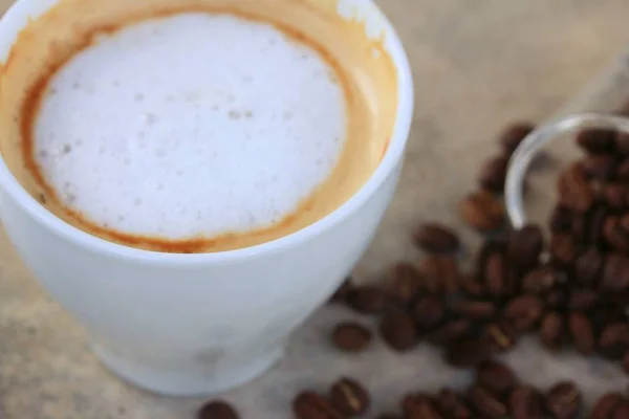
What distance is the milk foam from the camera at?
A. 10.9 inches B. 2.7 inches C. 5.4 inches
A.

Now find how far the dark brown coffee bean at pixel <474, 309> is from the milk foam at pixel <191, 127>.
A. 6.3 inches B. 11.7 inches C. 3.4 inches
C.

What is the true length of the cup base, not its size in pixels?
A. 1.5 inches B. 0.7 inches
A.

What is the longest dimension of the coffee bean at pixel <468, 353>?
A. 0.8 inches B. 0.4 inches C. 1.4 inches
B.

